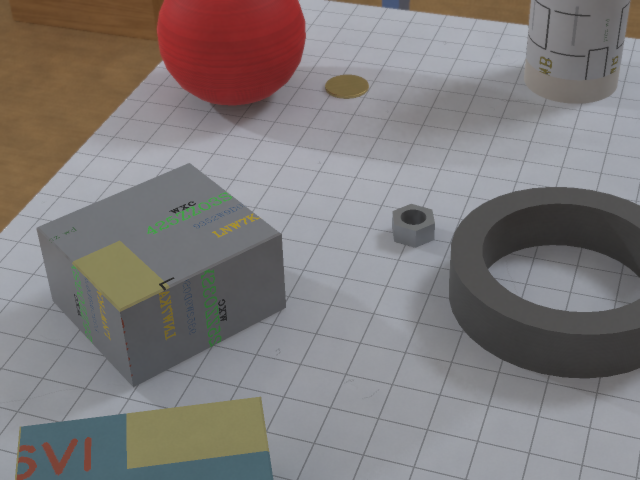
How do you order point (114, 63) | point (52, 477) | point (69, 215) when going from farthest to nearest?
point (114, 63)
point (69, 215)
point (52, 477)

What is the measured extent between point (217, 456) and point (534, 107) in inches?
13.01

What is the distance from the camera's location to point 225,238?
1.539 ft

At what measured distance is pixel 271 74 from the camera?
23.89 inches

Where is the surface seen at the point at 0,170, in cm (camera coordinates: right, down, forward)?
(-64.8, -14.1, 226.9)

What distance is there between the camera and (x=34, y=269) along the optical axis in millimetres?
525

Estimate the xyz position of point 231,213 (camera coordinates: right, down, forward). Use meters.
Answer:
(-0.038, -0.011, 0.483)

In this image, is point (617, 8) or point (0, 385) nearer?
point (0, 385)

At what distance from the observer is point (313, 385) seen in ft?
1.503

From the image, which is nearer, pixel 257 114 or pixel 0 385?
pixel 0 385

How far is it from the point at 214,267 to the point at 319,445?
0.275ft

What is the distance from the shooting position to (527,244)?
0.526 meters

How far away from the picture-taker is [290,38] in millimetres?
606

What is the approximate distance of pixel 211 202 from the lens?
49.0cm

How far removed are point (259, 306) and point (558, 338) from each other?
128 mm

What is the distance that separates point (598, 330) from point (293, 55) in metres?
0.250

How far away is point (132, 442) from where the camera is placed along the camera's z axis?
0.384 metres
